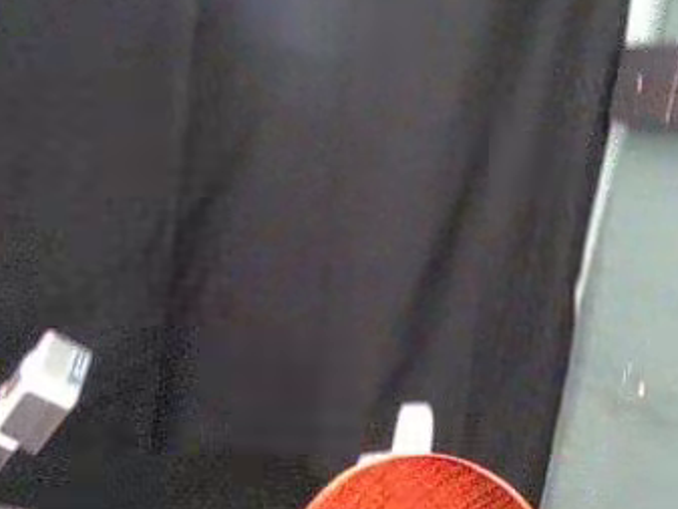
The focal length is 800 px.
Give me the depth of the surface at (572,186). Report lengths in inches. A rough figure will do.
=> 38 inches
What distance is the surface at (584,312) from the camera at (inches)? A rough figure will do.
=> 40 inches
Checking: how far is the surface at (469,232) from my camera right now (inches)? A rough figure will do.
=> 39 inches
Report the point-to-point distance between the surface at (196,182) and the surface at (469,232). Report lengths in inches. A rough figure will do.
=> 14 inches
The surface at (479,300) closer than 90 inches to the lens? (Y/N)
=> Y
